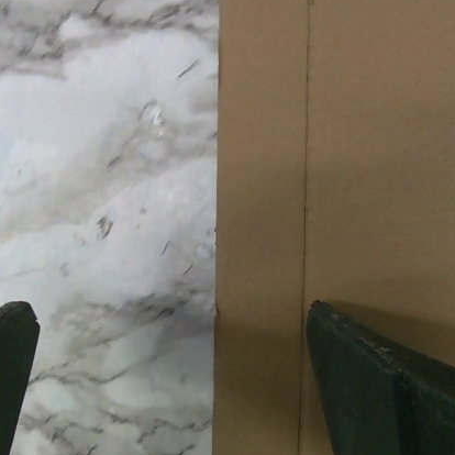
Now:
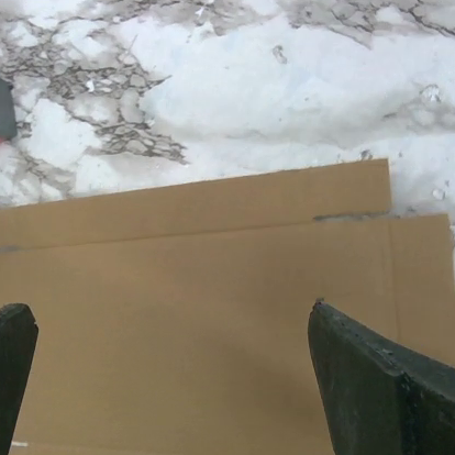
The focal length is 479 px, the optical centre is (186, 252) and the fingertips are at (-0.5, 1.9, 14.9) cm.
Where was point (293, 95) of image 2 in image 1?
[4, 171]
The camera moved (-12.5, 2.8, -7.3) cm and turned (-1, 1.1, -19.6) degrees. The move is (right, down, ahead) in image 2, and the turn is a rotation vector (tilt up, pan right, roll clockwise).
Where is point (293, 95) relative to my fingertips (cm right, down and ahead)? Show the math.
In image 1: (4, 171)
Lens distortion: small
With the camera's turn undone = (4, 171) rotated by (1, -1.1, 19.6) degrees = (32, 103)
Shift in x = 32 - 293 = -261 px
Pixels from centre = 32 - 186 = -154 px
Depth = (focal length * move right - pixels from centre * move ahead) / shift = (479 * (-12.5) - (-154) * (-7.3)) / (-261) = (-5987.5 - 1124.2) / (-261) = -7111.7 / (-261) = 27.2 cm
Right of the camera = (x - centre x) * depth / focal length = (293 - 186) * 27.2 / 479 = 6.1 cm
Down from the camera = (y - centre y) * depth / focal length = (95 - 252) * 27.2 / 479 = -8.9 cm
Offset = (right, down, depth) - fingertips = (6.1, -8.9, 27.2) - (-0.5, 1.9, 14.9) = (6.6, -10.8, 12.3) cm
Is that point where the fingertips would close? no
